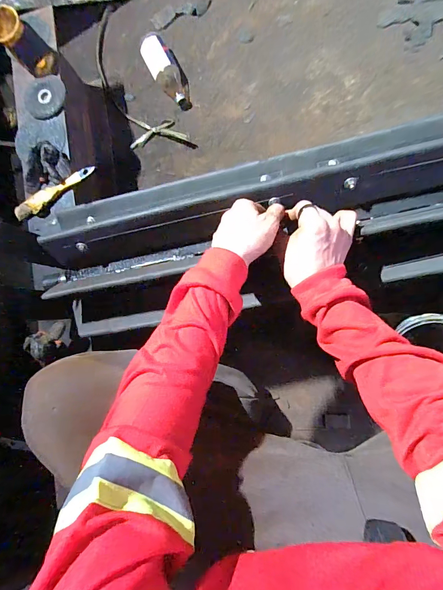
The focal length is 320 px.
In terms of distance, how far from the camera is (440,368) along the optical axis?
320 millimetres

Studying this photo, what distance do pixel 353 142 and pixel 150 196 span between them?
12.30 inches

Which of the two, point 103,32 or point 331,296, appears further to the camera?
point 103,32

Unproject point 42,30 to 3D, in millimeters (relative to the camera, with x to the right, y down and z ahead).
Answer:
(-345, -510, 624)

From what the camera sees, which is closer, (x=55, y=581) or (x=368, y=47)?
(x=55, y=581)

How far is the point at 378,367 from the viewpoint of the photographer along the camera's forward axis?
0.330m

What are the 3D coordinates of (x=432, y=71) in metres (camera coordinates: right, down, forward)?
(0.477, -0.507, 0.753)

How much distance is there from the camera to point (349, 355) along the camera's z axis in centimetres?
34.7

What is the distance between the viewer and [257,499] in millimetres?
334

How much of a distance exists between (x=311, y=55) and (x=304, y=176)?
0.542 m

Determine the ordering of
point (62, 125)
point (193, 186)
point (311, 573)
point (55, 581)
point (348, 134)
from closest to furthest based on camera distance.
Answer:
1. point (55, 581)
2. point (311, 573)
3. point (193, 186)
4. point (62, 125)
5. point (348, 134)

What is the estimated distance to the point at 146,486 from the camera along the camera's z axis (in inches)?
9.64

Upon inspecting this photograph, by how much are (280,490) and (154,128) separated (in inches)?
31.78

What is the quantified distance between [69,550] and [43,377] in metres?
0.176

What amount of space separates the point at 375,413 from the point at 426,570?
126 millimetres

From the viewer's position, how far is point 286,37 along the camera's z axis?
2.583 feet

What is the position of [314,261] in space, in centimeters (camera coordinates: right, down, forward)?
(10.4, -3.7, 36.7)

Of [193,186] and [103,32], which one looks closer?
[193,186]

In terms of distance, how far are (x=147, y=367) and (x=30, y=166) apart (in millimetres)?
513

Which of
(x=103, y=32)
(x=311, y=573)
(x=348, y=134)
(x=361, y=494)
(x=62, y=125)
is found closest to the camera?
(x=311, y=573)

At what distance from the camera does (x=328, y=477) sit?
36.0 cm

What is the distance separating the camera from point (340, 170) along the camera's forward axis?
1.394ft

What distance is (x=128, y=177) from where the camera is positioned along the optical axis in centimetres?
81.6
